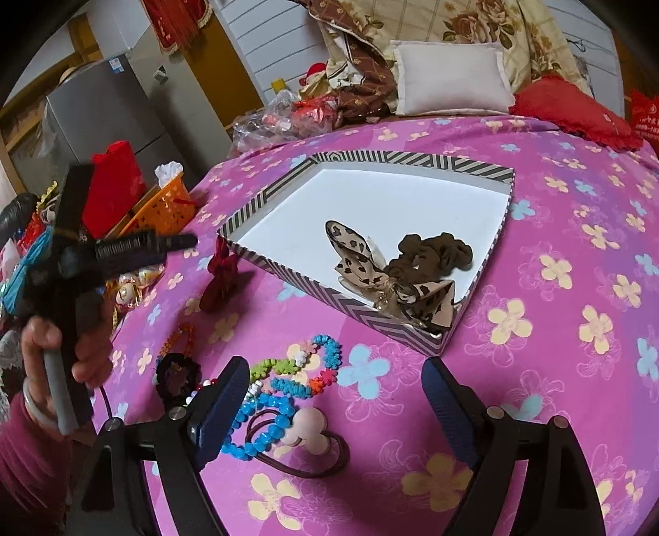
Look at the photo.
Locate the striped shallow box and estimate the distance from the camera (cm).
x=288, y=270, 21.7 cm

Check whether the camera can see a brown scrunchie. Write 1 for yes and 0 for no.
1

quick check: the spot at pixel x=424, y=193 or the spot at pixel x=386, y=398 closer to cam?
the spot at pixel x=386, y=398

